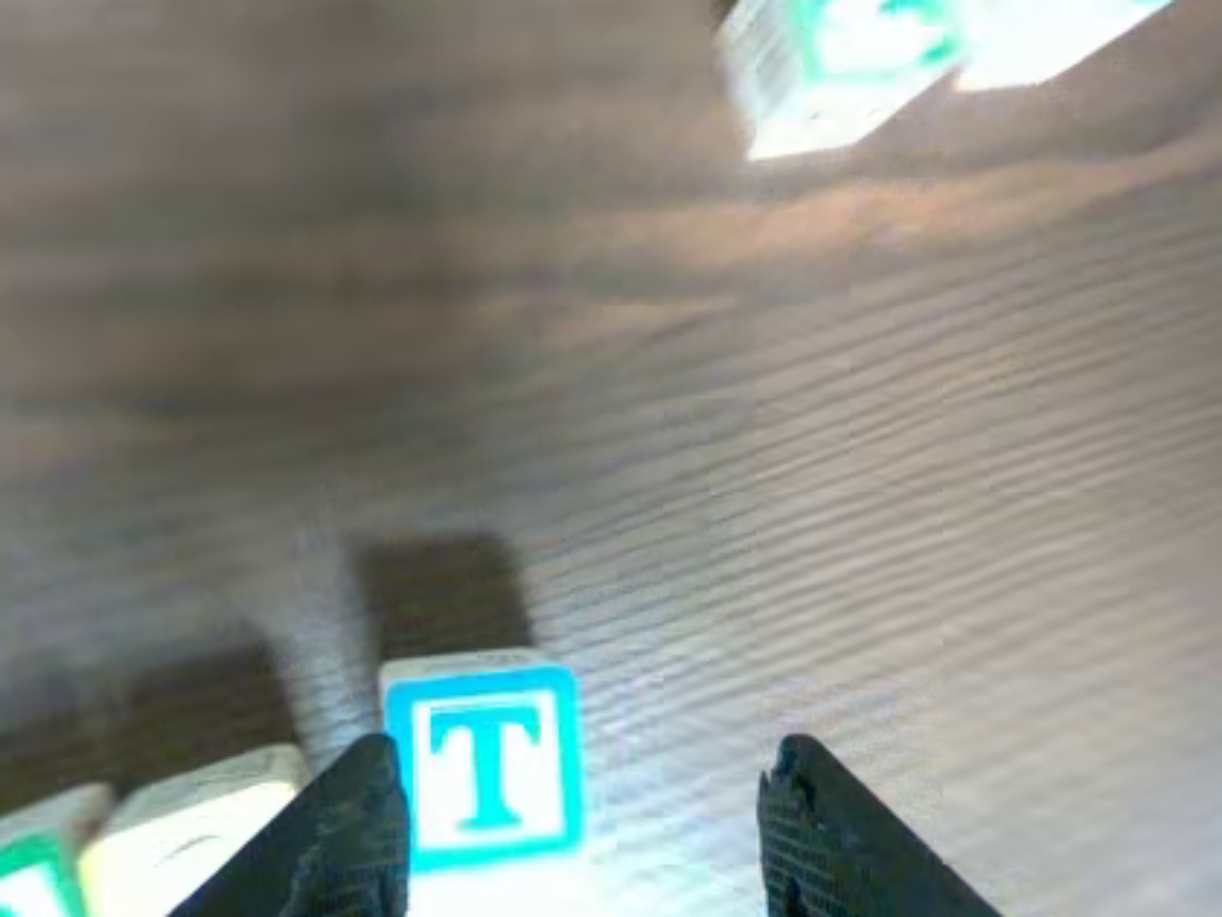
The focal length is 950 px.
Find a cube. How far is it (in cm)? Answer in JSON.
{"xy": [839, 33], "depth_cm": 17.9}
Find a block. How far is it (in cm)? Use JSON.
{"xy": [199, 816], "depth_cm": 13.7}
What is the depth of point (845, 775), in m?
0.084
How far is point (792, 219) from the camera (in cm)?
20.6
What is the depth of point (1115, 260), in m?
0.227
